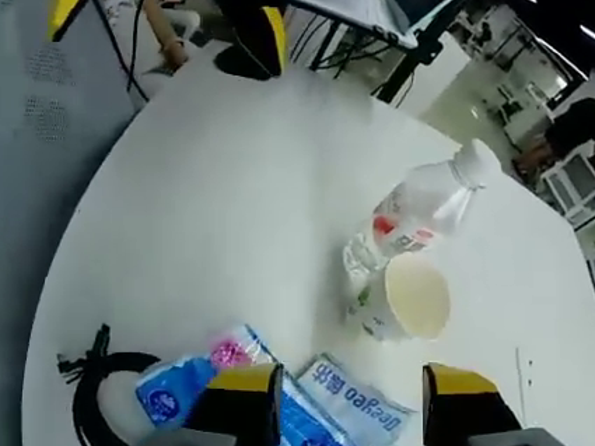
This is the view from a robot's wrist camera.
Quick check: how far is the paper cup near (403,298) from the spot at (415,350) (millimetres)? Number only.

110

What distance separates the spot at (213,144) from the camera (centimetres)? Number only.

32.3

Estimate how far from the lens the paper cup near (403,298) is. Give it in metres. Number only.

0.201

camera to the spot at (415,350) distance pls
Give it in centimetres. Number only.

26.8

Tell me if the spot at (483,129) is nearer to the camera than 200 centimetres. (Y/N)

N

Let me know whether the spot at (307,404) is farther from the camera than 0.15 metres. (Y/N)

Y

